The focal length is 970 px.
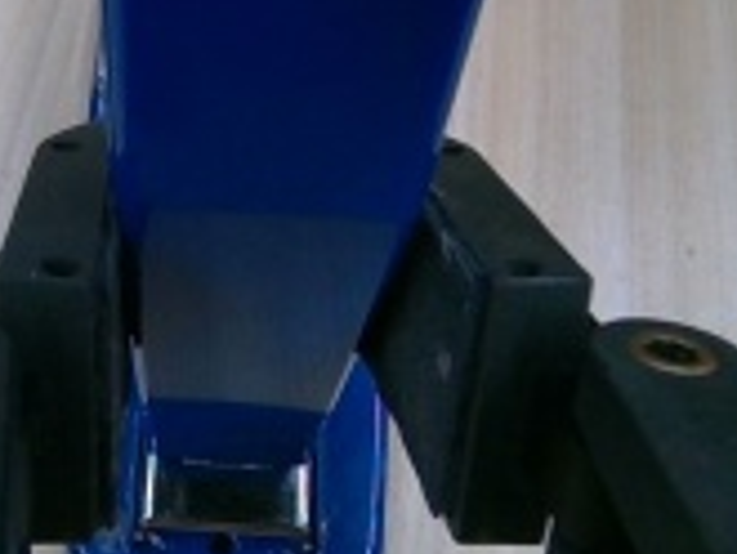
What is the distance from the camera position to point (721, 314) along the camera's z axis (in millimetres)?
183

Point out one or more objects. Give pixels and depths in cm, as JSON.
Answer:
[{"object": "silver staple channel", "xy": [252, 310], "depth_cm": 9.3}]

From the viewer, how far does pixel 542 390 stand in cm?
7.9

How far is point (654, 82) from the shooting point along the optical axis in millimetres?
200

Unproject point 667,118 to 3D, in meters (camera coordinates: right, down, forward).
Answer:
(0.056, -0.031, 0.198)

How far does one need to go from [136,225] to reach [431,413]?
3.0 cm

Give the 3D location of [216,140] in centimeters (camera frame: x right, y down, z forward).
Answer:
(-1.2, -1.1, 7.6)

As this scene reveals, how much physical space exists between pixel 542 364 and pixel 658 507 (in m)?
0.016

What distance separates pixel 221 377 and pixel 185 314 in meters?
0.012

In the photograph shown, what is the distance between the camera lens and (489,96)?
0.638 feet

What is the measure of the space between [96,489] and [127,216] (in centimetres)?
2.3

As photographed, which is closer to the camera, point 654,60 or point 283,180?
point 283,180

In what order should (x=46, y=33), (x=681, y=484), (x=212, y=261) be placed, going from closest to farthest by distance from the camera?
(x=681, y=484) < (x=212, y=261) < (x=46, y=33)

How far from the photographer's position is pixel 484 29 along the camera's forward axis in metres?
0.201

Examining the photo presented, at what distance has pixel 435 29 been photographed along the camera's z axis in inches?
2.67

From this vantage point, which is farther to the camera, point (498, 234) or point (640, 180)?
point (640, 180)

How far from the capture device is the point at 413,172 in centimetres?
7.9

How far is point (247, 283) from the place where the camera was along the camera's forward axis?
90 mm
